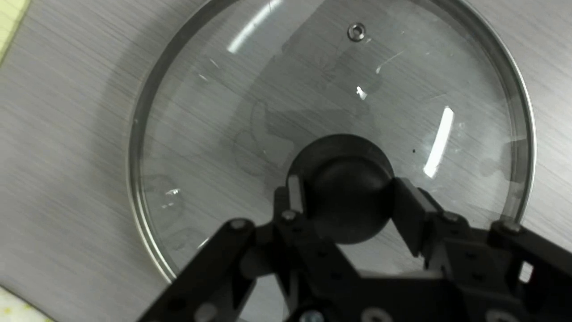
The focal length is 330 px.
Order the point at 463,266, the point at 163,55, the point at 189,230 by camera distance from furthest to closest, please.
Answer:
the point at 189,230 > the point at 163,55 > the point at 463,266

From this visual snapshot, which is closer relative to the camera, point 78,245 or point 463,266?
point 463,266

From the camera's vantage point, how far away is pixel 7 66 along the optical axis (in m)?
0.241

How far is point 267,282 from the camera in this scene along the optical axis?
0.853 feet

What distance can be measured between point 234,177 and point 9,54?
0.187 m

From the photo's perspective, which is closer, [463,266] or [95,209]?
[463,266]

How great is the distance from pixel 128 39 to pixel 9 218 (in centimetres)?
17.7

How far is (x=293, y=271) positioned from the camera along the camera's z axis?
10.5cm

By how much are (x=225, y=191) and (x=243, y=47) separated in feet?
0.336

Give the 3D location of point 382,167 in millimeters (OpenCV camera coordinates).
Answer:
(47, 2, 164)

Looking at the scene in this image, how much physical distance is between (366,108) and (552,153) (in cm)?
13.3

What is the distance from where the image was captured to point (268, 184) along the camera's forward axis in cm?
23.9

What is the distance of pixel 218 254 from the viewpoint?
0.342ft

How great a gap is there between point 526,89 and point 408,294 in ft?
0.659

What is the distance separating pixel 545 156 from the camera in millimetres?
228

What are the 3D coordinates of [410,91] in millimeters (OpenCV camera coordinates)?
(81, -48, 218)

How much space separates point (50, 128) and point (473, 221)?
319 millimetres

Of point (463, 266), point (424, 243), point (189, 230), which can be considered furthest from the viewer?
point (189, 230)

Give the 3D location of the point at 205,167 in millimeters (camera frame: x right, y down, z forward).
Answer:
(-60, 4, 239)

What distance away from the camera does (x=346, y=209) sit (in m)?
0.161

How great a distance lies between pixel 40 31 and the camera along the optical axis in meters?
0.235

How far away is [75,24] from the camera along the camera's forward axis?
9.14 inches
